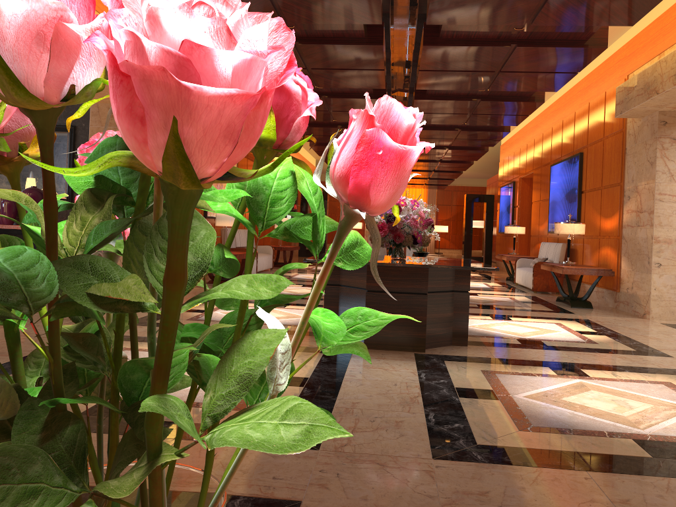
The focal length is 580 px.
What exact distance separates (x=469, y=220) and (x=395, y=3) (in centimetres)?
1347

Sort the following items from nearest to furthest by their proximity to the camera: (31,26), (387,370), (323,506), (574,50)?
(31,26)
(323,506)
(387,370)
(574,50)

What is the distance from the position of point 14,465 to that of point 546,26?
7.19 m

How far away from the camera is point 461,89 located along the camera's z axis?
30.0 ft

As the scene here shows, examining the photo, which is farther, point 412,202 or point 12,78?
point 412,202

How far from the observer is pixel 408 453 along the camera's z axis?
2.63 m

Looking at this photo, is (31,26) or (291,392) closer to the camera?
(31,26)

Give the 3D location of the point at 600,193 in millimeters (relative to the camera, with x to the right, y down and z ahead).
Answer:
(4278, -593, 9537)

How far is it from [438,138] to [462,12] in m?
8.00

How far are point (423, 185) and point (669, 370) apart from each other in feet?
74.8

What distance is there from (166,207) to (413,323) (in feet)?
15.4

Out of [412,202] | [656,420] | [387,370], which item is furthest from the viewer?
[412,202]

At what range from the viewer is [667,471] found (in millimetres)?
2552

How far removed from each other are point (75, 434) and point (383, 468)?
2390 millimetres

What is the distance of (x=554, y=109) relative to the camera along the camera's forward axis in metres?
12.7

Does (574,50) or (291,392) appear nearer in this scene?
(291,392)

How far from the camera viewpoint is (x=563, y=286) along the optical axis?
1153cm

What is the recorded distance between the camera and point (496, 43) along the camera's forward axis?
702 cm

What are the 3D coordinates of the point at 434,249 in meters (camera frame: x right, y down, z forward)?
(5.34, 1.05, 32.29)

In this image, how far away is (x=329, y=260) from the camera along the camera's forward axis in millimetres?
312

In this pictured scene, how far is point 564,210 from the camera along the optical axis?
1136 cm

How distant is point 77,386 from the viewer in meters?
0.32

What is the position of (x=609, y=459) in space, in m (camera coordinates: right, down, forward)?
(1.24, 1.05, 2.66)
